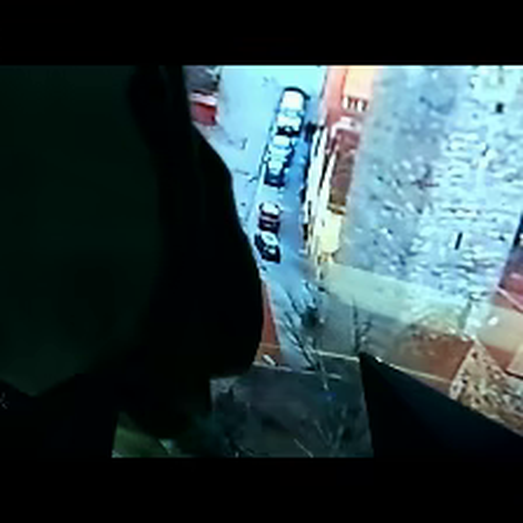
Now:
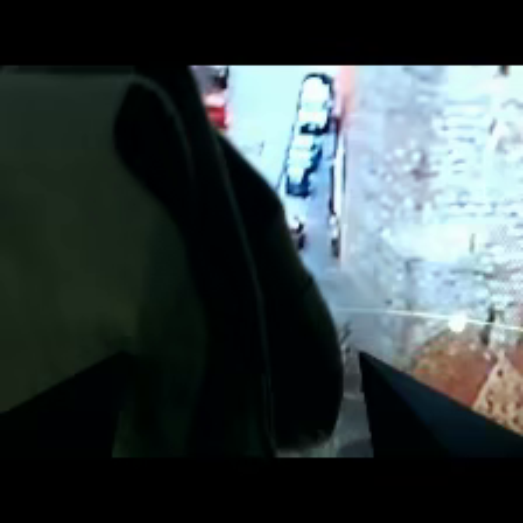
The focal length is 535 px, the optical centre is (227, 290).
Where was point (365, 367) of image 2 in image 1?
on the gripper
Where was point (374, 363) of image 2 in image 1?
on the gripper
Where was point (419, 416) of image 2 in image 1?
on the gripper
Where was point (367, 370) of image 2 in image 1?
on the gripper
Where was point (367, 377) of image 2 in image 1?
on the gripper
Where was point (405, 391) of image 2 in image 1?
on the gripper
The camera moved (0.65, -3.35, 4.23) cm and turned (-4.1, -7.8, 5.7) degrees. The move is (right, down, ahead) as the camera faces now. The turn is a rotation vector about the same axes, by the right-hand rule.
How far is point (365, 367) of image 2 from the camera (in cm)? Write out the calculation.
Same point in image 1: it moves with the camera, so can't triangulate
Depth ≈ 15.6 cm
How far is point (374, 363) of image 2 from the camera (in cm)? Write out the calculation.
Same point in image 1: it moves with the camera, so can't triangulate
Depth ≈ 15.5 cm
